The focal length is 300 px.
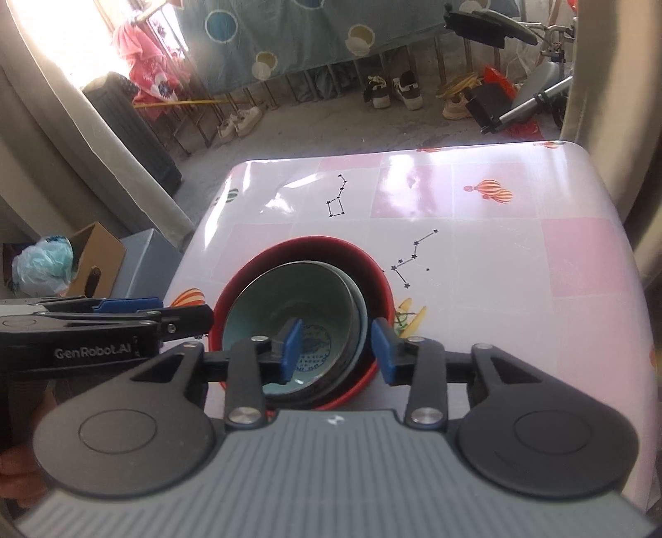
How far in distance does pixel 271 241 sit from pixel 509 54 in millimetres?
1541

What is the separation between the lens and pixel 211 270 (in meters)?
0.421

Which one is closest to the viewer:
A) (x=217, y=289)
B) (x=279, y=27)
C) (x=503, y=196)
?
(x=503, y=196)

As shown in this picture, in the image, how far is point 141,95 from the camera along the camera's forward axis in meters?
1.600

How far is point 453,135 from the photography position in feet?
3.890

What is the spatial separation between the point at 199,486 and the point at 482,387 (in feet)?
0.222

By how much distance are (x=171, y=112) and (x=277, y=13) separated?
3.584 feet

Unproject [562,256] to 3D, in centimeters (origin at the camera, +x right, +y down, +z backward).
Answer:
(24.8, 0.6, -27.6)

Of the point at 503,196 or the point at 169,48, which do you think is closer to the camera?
the point at 503,196

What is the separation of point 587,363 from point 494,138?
3.739 feet

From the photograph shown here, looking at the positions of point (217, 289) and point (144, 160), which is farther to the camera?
point (144, 160)

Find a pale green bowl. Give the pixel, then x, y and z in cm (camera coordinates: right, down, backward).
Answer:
(298, 290), at (-3.0, 3.1, -24.4)

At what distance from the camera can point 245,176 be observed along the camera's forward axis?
0.532m

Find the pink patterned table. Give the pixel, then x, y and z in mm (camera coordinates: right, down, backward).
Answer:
[497,248], at (177, -3, -311)

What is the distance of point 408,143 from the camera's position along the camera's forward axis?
1.236m

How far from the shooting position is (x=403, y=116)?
1364 millimetres

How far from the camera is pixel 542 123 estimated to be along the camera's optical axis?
1.083 meters

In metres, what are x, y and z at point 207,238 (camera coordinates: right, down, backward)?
(-0.207, -0.021, -0.467)

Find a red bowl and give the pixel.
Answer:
(375,277)

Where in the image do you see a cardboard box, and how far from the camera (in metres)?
(97,257), 0.572 metres

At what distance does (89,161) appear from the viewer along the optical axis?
78.1 cm
